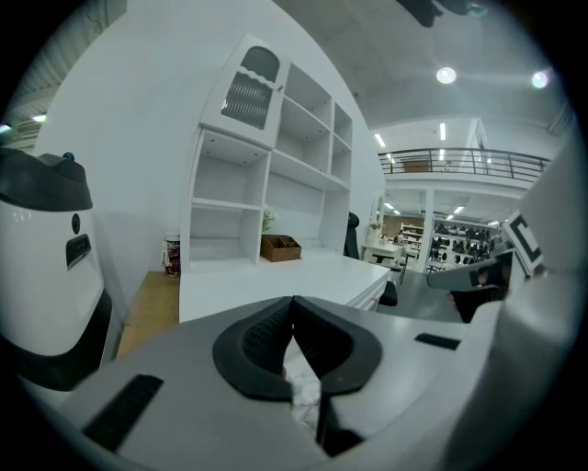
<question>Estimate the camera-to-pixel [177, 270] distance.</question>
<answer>48.0 cm.</answer>
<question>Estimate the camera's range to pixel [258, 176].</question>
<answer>56.3 cm.</answer>
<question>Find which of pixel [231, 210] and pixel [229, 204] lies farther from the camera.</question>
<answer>Pixel [231, 210].</answer>
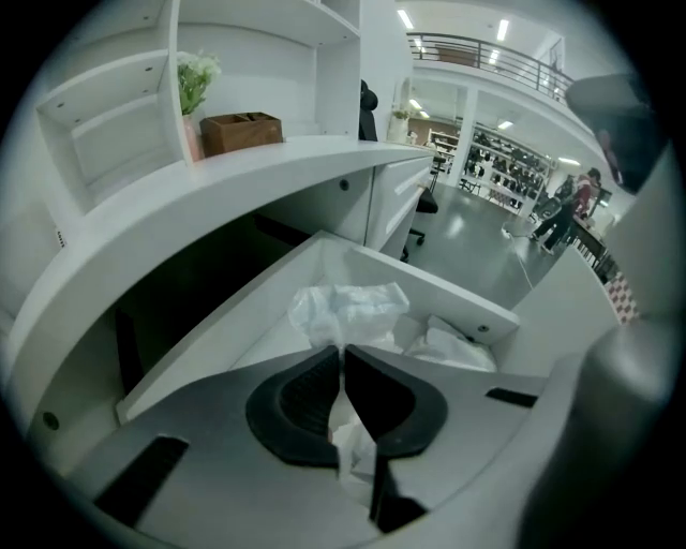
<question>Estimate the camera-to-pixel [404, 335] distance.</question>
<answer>20.2 cm.</answer>
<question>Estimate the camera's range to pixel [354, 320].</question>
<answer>11.2 cm.</answer>
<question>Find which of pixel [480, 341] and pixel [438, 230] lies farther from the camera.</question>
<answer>Pixel [438, 230].</answer>
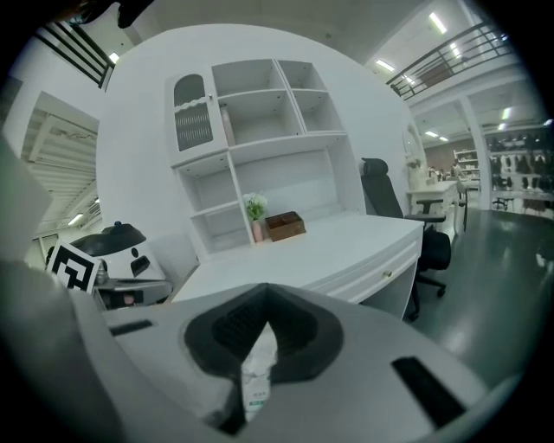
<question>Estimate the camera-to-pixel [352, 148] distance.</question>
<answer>64.6 cm.</answer>
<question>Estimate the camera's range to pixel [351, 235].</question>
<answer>48.4 cm.</answer>
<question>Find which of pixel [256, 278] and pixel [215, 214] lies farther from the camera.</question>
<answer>Pixel [215, 214].</answer>
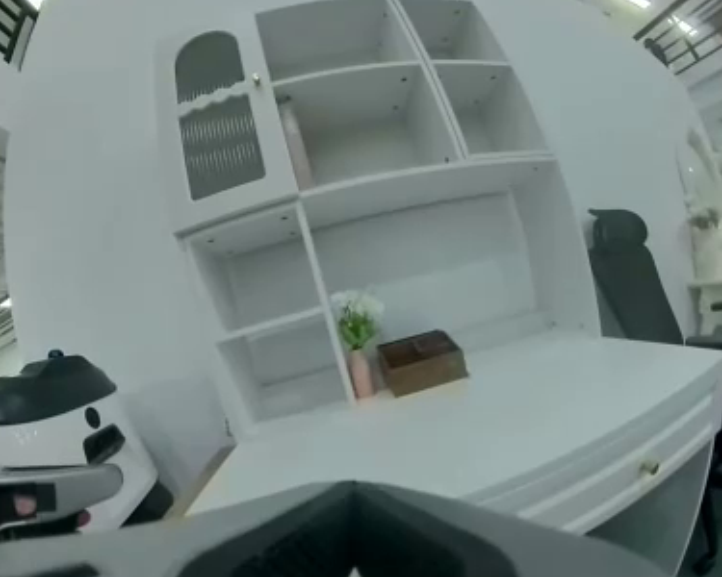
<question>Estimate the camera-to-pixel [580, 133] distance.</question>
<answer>98.0 cm.</answer>
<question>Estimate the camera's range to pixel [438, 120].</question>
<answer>70.0 cm.</answer>
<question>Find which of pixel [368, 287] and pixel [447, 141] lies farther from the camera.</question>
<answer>Pixel [368, 287].</answer>
